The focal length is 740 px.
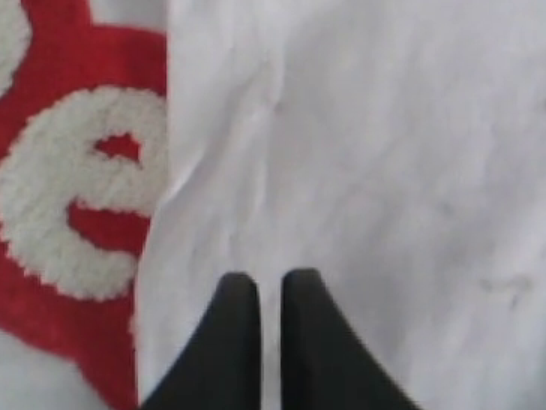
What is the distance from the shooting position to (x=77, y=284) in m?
0.152

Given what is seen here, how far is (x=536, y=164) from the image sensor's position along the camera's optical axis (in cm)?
14.2

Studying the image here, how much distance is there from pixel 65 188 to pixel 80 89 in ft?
0.066

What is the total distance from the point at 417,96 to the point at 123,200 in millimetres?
61

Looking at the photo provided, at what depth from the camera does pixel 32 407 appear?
15.8cm

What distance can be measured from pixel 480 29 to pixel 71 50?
0.077 m

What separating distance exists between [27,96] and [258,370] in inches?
3.11

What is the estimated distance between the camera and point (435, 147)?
0.139 meters

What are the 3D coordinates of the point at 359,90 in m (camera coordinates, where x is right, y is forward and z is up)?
(0.016, 0.136, 0.021)

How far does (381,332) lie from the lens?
144 mm

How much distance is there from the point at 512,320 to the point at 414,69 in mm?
52

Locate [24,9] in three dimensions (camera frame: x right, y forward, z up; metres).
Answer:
(-0.047, 0.139, 0.037)

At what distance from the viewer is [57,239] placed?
15.0 centimetres

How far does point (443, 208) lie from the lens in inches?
5.55

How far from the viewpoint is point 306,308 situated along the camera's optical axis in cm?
10.3

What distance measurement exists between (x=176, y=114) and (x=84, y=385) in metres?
0.060

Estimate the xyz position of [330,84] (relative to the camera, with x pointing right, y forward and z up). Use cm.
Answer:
(1.1, 13.6, 2.2)

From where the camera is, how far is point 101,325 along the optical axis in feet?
0.505
